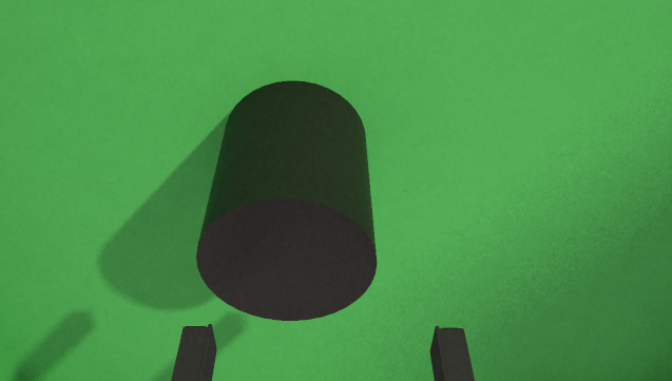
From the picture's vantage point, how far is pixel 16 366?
22.4 cm

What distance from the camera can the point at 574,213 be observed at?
6.91 inches

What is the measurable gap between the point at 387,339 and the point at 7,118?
14.5 centimetres

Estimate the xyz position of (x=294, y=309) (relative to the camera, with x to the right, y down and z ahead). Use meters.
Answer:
(-0.009, 0.027, 0.133)

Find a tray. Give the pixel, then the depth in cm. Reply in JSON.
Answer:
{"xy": [491, 167], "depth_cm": 16.3}

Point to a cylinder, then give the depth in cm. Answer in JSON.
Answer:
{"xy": [290, 206], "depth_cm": 11.2}

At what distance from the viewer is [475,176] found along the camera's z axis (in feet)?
0.543

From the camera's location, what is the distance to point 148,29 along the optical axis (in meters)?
0.135

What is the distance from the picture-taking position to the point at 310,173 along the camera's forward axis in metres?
0.118

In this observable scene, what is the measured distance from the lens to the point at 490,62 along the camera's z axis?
0.142 meters

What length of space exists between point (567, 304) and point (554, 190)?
2.19 inches

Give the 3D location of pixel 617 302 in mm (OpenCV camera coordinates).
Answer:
(98, 39, 203)

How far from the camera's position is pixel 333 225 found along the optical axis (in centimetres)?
11.5

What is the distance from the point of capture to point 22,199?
16.9 centimetres

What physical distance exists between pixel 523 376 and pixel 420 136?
0.424ft
